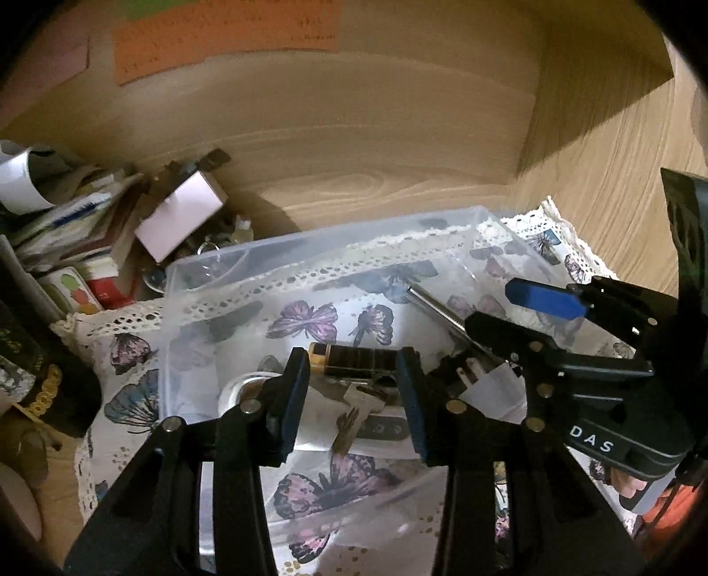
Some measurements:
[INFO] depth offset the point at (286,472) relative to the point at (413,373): 32 mm
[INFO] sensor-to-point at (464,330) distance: 207 mm
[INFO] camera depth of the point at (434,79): 225 mm
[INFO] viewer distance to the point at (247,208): 259 mm
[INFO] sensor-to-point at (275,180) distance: 252 mm
